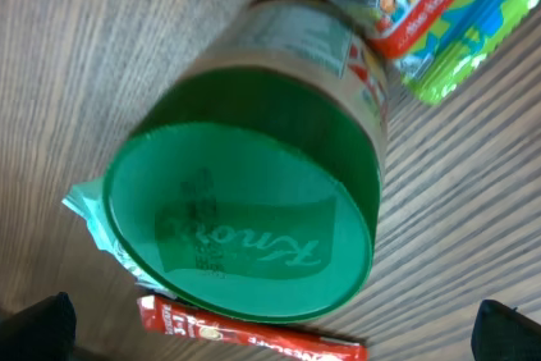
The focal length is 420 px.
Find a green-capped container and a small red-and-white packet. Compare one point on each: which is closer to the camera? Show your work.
Green-capped container: pixel (242, 184), depth: about 8.6 cm
Small red-and-white packet: pixel (335, 356), depth: about 26.1 cm
Depths: 8.6 < 26.1
Closer to the camera: green-capped container
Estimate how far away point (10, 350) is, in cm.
7.3
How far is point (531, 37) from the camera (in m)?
0.133
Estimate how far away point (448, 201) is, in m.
0.180
